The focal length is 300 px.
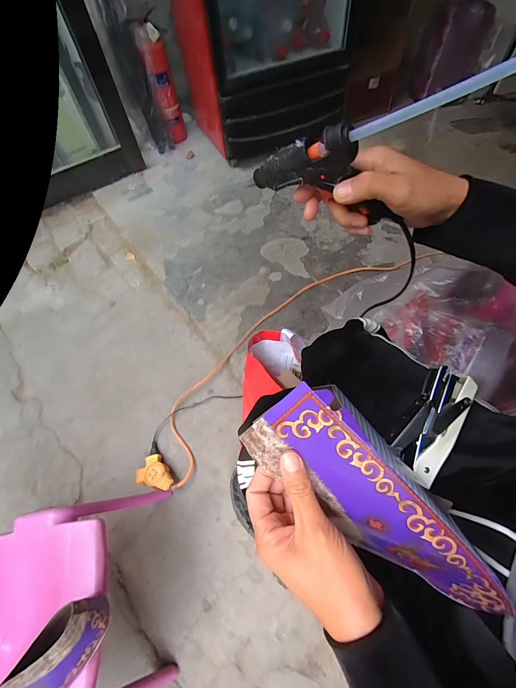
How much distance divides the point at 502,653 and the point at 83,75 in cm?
177.4

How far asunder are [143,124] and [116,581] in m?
1.634

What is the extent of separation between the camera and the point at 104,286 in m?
1.085

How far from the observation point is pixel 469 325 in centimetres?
58.2

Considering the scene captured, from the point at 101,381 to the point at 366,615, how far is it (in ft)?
3.023

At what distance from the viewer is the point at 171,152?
1.436 meters

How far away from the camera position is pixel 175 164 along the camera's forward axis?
1.433 meters

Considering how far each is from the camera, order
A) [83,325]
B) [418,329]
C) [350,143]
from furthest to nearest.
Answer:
1. [83,325]
2. [418,329]
3. [350,143]

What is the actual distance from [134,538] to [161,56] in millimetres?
1652

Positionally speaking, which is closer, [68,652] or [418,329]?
[68,652]

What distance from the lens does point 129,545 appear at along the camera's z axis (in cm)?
71.4

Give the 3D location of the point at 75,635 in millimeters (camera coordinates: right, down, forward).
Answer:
(-243, 389, 405)

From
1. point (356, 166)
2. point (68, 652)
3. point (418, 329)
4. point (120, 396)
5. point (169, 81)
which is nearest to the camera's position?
point (356, 166)

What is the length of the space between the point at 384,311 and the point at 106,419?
0.794 meters

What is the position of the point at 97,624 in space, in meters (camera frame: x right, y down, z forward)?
(-0.229, 0.402, 0.434)

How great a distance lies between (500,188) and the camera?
280mm

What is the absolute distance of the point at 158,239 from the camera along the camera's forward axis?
1.137 m

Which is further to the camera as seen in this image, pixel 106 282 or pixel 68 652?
pixel 106 282

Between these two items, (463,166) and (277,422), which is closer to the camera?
(277,422)

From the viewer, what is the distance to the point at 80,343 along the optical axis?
984 millimetres

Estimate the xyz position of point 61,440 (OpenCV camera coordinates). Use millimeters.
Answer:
(-549, 270, 846)

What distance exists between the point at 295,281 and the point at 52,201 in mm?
1111

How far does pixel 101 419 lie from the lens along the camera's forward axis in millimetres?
871
